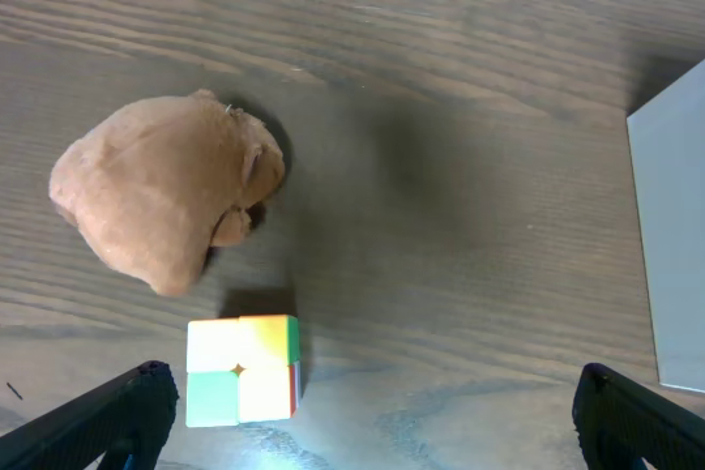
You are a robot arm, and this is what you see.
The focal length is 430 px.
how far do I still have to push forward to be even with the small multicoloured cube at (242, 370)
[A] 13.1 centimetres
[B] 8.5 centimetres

[B] 8.5 centimetres

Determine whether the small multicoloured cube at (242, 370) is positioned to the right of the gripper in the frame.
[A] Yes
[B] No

[B] No

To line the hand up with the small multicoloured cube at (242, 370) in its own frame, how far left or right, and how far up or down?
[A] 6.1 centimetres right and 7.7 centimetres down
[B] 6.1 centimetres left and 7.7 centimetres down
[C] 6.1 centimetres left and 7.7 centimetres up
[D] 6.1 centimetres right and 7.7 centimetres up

[B] 6.1 centimetres left and 7.7 centimetres down

